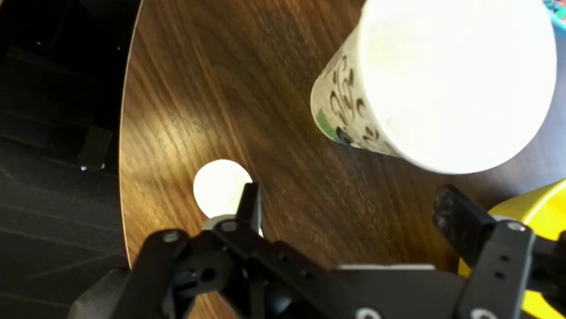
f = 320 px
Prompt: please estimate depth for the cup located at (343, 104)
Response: 15.4 centimeters.

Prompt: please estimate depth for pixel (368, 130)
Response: 14.0 centimeters.

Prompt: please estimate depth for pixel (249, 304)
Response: 10.0 centimeters.

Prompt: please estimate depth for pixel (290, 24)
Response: 23.0 centimeters.

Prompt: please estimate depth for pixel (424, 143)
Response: 12.6 centimeters.

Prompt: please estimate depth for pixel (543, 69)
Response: 13.3 centimeters.

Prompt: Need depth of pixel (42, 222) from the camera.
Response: 116.2 centimeters.

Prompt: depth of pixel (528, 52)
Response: 13.2 centimeters.

